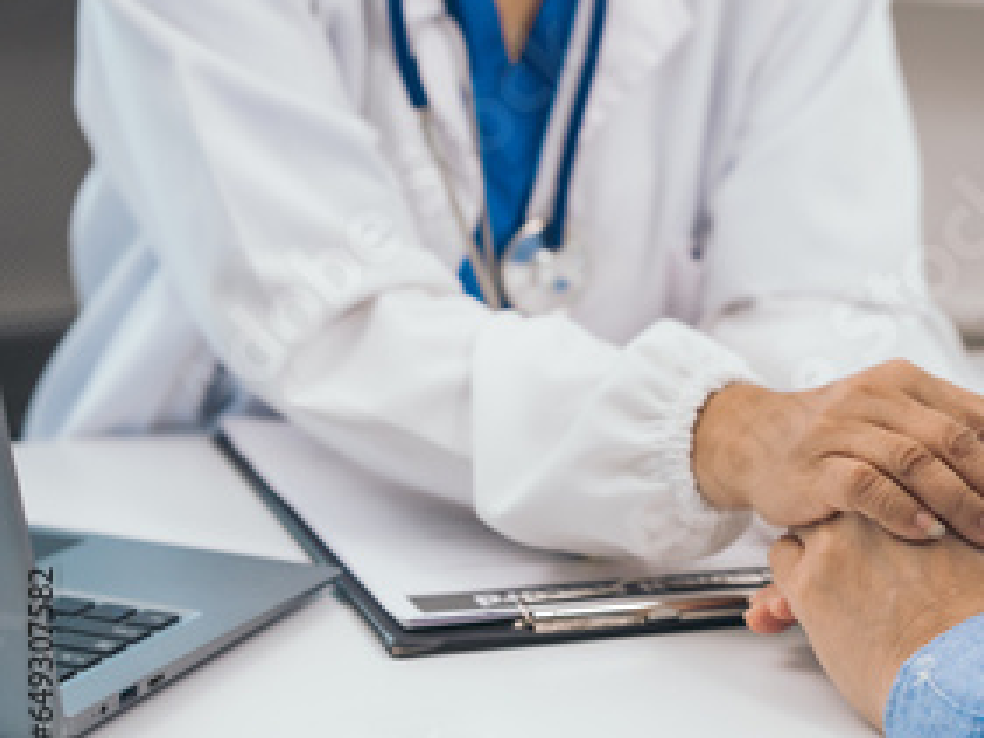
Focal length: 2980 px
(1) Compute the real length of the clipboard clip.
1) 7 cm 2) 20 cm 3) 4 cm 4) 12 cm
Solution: 4)
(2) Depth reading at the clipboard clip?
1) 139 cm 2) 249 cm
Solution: 1)
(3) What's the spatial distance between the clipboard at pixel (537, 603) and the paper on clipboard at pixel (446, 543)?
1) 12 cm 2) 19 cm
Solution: 1)
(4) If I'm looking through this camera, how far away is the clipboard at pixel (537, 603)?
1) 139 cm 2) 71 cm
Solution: 1)
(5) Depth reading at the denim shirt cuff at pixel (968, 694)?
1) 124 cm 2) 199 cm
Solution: 1)
